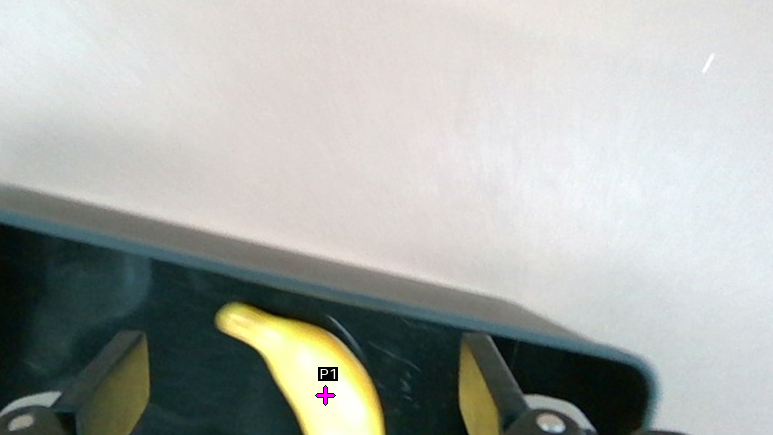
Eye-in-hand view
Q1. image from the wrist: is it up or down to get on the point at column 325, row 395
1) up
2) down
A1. 2

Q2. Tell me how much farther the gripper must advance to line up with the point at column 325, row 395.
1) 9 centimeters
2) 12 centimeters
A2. 1

